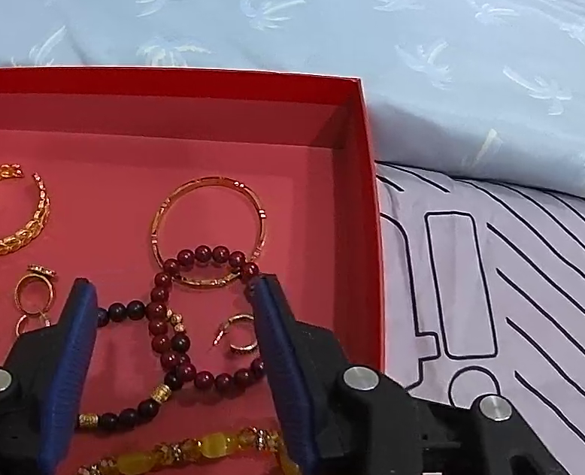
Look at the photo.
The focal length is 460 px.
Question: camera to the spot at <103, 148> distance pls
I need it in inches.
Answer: 9.5

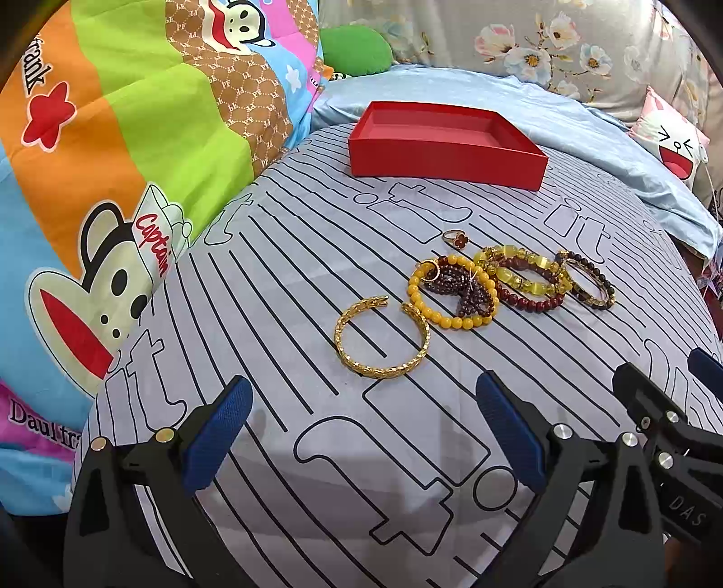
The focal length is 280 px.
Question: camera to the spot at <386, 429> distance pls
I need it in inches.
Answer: 5.4

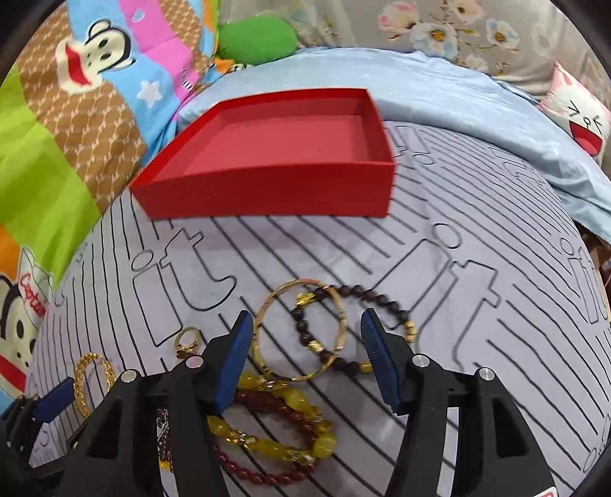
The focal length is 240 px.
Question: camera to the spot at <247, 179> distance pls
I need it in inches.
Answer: 6.4

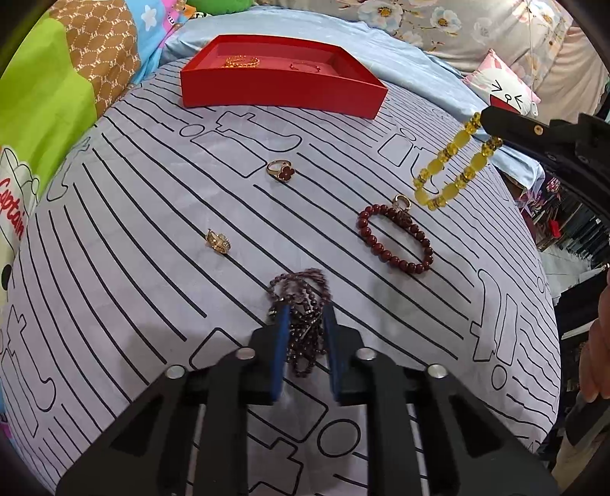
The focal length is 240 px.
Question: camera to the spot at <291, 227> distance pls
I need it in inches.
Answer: 6.4

